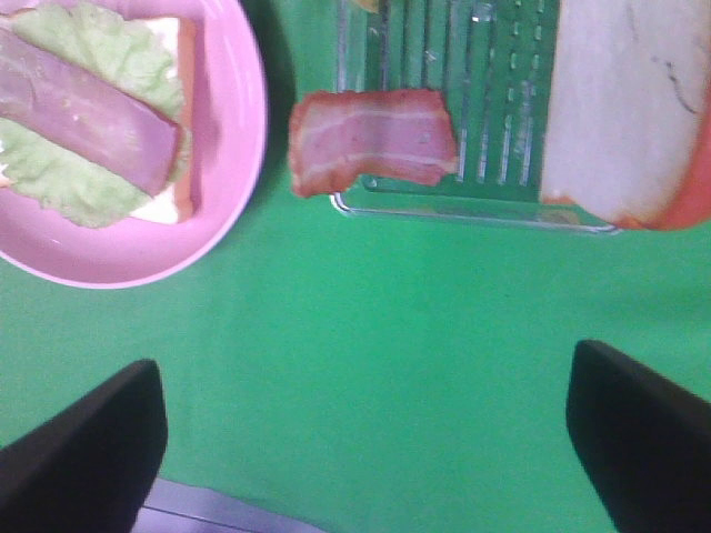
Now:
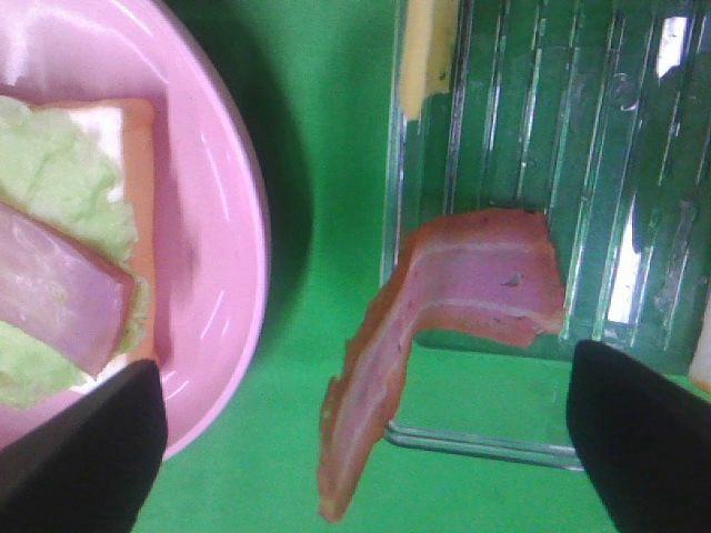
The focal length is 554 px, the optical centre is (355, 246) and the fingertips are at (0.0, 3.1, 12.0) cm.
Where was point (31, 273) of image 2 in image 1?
[113, 126]
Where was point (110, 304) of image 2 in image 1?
[166, 141]
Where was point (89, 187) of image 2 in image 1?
[155, 68]
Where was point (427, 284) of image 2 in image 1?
[368, 138]
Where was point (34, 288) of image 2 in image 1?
[115, 135]
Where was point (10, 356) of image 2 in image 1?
[94, 191]
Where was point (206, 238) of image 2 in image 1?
[226, 116]
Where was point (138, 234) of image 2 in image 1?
[185, 101]
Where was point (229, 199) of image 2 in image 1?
[242, 85]
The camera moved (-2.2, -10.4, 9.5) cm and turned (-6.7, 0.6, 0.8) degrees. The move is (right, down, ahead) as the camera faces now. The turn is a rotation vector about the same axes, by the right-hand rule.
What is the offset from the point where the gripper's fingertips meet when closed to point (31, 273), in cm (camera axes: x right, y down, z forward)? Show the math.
Same point in image 1: (113, 126)
Lens distortion: small
Corrected for the turn = (113, 126) rotated by (6.7, -0.6, -0.8) degrees = (96, 59)
Parallax in y = 59 − 273 = -214 px
Pixels from centre = 59 − 246 = -187 px
Depth = (focal length × move down − pixels from centre × move ahead) / parallax = (554 × (-10.4) − (-187) × 9.5) / (-214) = (-5761.6 − (-1776.5)) / (-214) = -3985.1 / (-214) = 18.6 cm
Right of the camera ≈ -10.7 cm
Down from the camera ≈ 0.9 cm
Offset = (right, down, depth) − fingertips = (-10.7, 0.9, 18.6) − (0.0, 3.1, 12.0) = (-10.7, -2.2, 6.6) cm
Between the fingers? no
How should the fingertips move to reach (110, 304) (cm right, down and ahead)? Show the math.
Same point in image 1: (166, 141)
Lens distortion: small
Corrected for the turn = (166, 141) rotated by (6.7, -0.6, -0.8) degrees = (152, 74)
Parallax in y = 74 − 304 = -230 px
Pixels from centre = 74 − 246 = -172 px
Depth = (focal length × move down − pixels from centre × move ahead) / parallax = (554 × (-10.4) − (-172) × 9.5) / (-230) = (-5761.6 − (-1634)) / (-230) = -4127.6 / (-230) = 17.9 cm
Right of the camera = (x − centre x) × depth / focal length = (110 − 355) × 17.9 / 554 = -7.9 cm
Down from the camera = (y − centre y) × depth / focal length = (304 − 246) × 17.9 / 554 = 1.9 cm
Offset = (right, down, depth) − fingertips = (-7.9, 1.9, 17.9) − (0.0, 3.1, 12.0) = (-7.9, -1.2, 5.9) cm
Between the fingers? no
